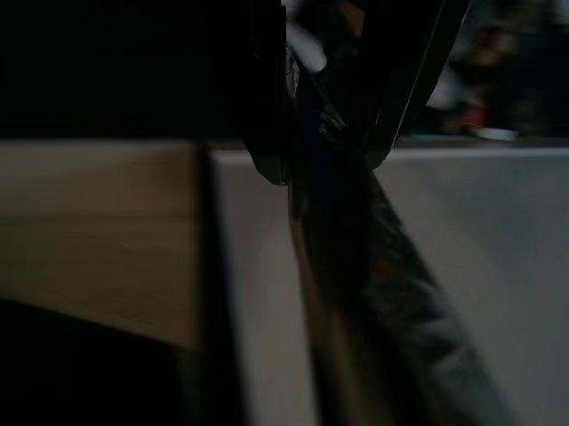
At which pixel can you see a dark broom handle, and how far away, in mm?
(383, 294), 68 mm

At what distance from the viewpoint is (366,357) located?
2.42 inches

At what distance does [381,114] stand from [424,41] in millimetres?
15

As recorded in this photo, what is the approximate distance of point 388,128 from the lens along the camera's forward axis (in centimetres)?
7.5

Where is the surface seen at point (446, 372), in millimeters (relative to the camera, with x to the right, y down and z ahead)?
(29, 28, 62)

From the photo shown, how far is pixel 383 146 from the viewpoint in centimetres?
8.2

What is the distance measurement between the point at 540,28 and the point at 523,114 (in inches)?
6.54

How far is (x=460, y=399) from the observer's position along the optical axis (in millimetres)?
55

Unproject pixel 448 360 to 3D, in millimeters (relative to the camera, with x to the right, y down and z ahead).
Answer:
(38, 33, 80)

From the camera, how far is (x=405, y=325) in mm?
63

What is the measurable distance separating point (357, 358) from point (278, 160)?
0.044m

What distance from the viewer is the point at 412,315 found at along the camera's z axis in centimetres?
6.4

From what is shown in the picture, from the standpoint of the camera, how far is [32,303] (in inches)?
32.19
